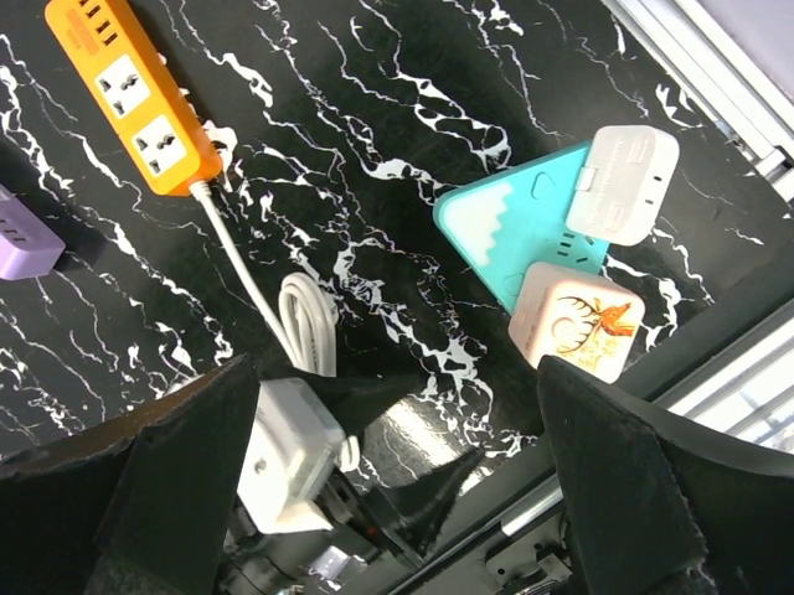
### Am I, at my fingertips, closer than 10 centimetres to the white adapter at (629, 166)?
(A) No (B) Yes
A

